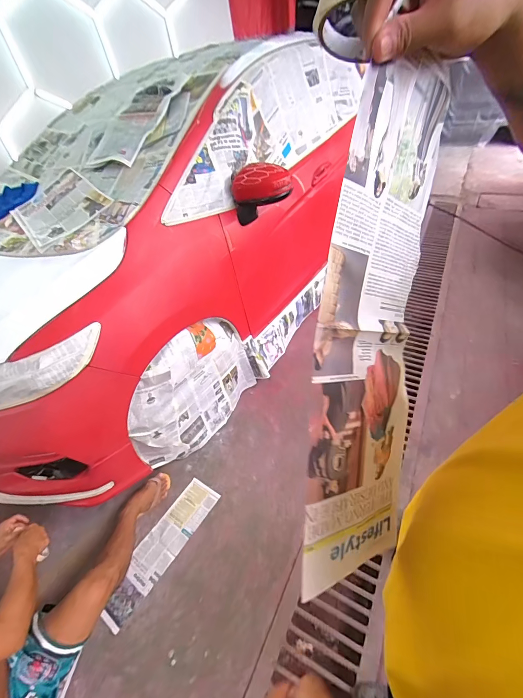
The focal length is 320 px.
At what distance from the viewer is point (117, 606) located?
1155mm

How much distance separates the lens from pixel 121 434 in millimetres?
1232

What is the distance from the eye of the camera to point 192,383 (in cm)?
143.1

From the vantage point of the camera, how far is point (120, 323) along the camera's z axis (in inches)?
57.03

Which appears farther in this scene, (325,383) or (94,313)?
(94,313)

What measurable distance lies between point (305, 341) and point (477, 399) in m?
0.980

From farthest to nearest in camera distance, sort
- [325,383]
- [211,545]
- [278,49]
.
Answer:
[278,49] > [211,545] > [325,383]

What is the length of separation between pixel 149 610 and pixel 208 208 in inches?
60.91

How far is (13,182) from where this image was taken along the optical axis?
193.1 cm

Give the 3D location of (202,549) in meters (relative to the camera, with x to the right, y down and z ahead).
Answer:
(-0.230, 0.780, 1.252)

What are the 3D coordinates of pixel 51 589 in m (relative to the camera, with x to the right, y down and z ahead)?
(-0.794, 0.911, 1.221)

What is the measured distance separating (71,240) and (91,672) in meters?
1.463

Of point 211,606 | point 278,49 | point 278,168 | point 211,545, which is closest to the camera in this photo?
point 211,606

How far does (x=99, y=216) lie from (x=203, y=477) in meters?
1.189

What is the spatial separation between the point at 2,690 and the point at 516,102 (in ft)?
5.291

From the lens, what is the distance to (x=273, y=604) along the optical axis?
109.4cm

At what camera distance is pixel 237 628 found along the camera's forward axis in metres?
1.058

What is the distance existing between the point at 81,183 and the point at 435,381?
2.031 metres

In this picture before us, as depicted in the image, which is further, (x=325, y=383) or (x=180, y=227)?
(x=180, y=227)

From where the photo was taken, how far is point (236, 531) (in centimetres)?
129.6

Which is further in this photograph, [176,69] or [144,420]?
[176,69]

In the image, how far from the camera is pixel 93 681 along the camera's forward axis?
1.020 metres

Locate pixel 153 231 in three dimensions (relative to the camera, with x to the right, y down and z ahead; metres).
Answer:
(-0.420, -0.456, 1.254)
